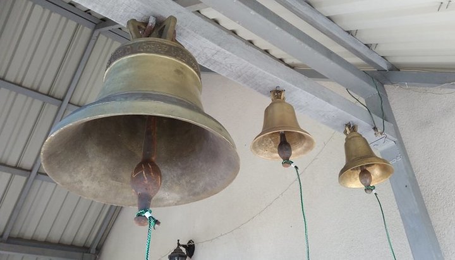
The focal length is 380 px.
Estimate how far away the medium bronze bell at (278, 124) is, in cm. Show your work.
Endpoints: (276, 87), (276, 160)
True size ~ 30.0 cm
Apparent size = 160 - 87 = 73 px
Depth = focal length * true size / apparent size = 380 * 30.0 / 73 = 156.2 cm
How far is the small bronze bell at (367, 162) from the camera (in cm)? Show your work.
Endpoints: (354, 124), (354, 188)
True size ~ 28.5 cm
Apparent size = 188 - 124 = 64 px
Depth = focal length * true size / apparent size = 380 * 28.5 / 64 = 169.2 cm
